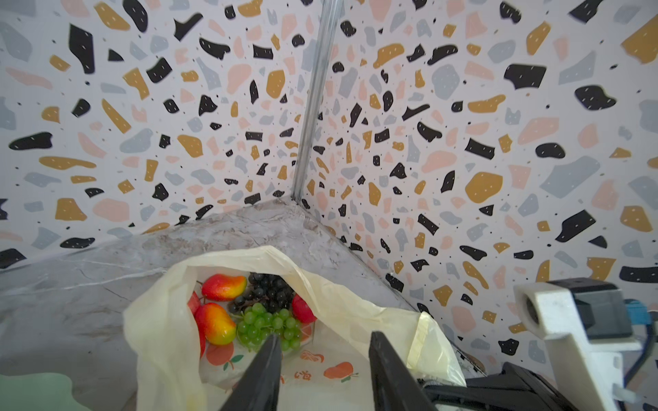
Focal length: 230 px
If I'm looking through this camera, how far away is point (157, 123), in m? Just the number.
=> 0.465
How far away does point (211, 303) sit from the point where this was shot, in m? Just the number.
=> 0.422
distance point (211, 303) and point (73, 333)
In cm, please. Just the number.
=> 19.8
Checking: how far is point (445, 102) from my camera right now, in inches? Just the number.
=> 19.0
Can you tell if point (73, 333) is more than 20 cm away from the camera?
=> Yes
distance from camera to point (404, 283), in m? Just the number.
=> 0.636
